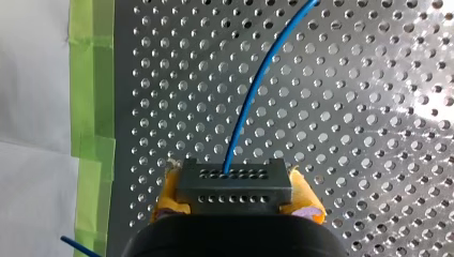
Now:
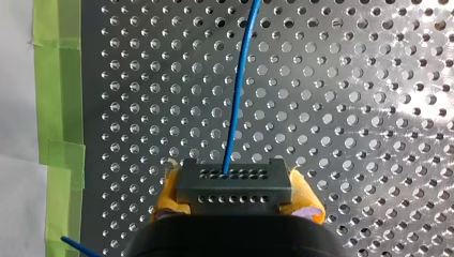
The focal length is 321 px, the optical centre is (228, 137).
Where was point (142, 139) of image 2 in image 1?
[170, 135]
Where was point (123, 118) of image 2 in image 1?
[152, 114]
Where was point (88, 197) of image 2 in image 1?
[117, 189]
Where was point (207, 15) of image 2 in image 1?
[234, 16]
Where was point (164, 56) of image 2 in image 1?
[192, 55]
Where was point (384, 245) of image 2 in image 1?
[400, 240]
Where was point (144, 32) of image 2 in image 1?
[173, 32]
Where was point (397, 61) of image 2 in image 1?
[416, 64]
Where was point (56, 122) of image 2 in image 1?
[88, 117]
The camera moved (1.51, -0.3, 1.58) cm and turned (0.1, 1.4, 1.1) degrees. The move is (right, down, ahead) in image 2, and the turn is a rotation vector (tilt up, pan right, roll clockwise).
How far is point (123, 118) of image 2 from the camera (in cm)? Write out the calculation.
Same point in image 1: (152, 114)
Lens distortion: small
Corrected for the turn = (152, 114) rotated by (-0.1, -1.4, -1.1) degrees = (143, 116)
Parallax in x = 143 - 123 = 20 px
Pixels from centre = 143 - 228 = -85 px
Depth = (focal length * move right - pixels from centre * move ahead) / parallax = (321 * 1.51 - (-85) * 1.58) / 20 = (484.71 - (-134.3)) / 20 = 619.01 / 20 = 31.0 cm
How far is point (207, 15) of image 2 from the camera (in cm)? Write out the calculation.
Same point in image 1: (234, 16)
Lens distortion: small
Corrected for the turn = (234, 16) rotated by (-0.1, -1.4, -1.1) degrees = (224, 17)
Parallax in x = 224 - 207 = 17 px
Pixels from centre = 224 - 228 = -4 px
Depth = (focal length * move right - pixels from centre * move ahead) / parallax = (321 * 1.51 - (-4) * 1.58) / 17 = (484.71 - (-6.32)) / 17 = 491.03 / 17 = 28.9 cm
